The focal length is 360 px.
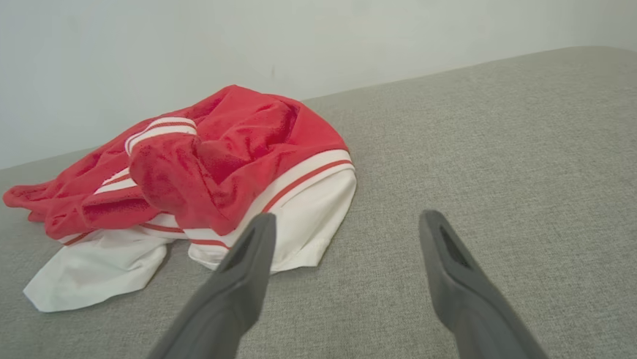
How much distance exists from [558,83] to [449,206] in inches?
8.42

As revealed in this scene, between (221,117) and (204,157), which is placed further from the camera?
(221,117)

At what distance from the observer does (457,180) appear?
24.7cm

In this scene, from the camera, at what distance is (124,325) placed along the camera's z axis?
0.736ft

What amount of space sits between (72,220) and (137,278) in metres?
0.068

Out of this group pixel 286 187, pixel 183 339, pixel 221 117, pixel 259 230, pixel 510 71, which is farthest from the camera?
pixel 510 71

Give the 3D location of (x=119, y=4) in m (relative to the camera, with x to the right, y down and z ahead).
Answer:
(-0.297, -0.261, 0.591)

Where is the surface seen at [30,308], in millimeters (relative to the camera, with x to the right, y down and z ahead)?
(-200, 90, 258)

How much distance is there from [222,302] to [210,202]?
123 mm

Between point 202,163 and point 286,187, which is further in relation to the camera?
point 286,187

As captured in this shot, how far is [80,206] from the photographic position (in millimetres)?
265

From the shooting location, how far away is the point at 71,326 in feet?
0.775

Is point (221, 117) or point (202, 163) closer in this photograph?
point (202, 163)

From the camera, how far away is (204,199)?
195mm

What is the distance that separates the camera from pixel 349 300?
0.639 ft

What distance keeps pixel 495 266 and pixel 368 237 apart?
0.257ft

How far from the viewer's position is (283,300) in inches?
8.15

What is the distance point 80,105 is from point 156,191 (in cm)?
60.5

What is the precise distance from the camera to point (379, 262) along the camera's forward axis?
20.9 centimetres

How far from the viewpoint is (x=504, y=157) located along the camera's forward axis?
25.4 centimetres

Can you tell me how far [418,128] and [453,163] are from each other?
2.56 inches

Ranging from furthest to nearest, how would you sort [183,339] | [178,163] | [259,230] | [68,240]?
[68,240]
[178,163]
[259,230]
[183,339]

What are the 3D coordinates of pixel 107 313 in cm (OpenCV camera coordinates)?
(-13.5, 8.6, 23.6)
